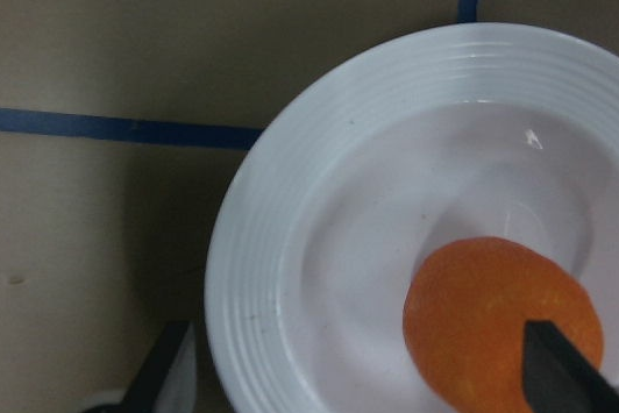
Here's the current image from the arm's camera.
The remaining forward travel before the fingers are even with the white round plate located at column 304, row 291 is 94 millimeters.
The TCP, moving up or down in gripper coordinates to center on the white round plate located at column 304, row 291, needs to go 25 millimeters down.
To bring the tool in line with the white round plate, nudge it left.
